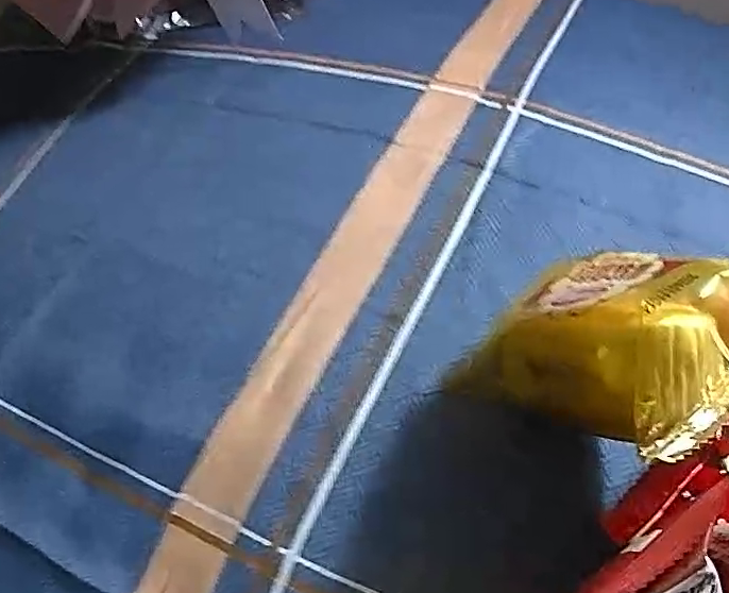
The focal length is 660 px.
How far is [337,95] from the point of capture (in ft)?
1.048

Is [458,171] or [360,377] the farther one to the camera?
[458,171]

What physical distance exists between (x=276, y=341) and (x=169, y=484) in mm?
64

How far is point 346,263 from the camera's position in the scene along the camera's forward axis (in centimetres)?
25.6

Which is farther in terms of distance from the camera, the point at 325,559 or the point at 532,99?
the point at 532,99

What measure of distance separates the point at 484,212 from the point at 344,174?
63mm

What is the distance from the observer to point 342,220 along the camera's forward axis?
0.269 meters

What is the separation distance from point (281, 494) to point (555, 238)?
0.472ft

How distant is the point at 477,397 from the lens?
0.216m

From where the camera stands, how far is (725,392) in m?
0.133

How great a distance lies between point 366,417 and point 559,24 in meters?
0.263

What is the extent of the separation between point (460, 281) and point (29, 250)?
20.3 cm

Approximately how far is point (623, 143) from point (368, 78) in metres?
0.130

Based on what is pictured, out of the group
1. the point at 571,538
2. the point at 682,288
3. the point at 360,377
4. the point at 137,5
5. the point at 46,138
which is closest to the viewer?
the point at 682,288

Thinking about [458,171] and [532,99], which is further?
[532,99]

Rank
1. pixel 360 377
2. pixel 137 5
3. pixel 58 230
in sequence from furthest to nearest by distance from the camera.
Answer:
pixel 58 230 → pixel 137 5 → pixel 360 377

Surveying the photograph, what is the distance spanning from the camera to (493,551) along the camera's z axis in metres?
0.186

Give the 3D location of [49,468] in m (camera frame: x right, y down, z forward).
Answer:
(-0.120, 0.058, 0.219)

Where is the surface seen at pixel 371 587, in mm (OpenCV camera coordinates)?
(1, 87, 183)

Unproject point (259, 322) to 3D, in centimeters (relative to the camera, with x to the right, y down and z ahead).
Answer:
(-3.9, 0.9, 24.4)

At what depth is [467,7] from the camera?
0.361 metres

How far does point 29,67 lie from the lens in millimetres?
396

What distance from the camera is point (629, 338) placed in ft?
0.481
